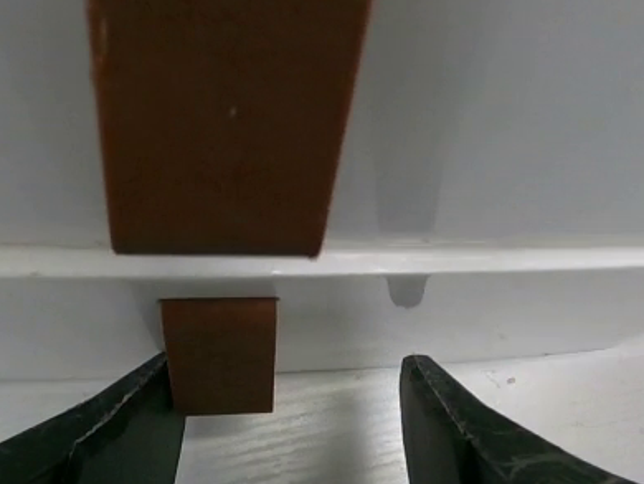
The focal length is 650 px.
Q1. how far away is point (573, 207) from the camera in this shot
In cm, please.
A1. Approximately 9.8 cm

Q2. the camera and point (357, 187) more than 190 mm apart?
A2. No

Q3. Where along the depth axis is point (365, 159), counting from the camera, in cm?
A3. Approximately 8.3 cm

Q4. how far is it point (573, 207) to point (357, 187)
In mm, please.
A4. Approximately 35 mm

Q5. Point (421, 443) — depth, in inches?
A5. Approximately 4.7 in

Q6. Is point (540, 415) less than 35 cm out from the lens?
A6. Yes

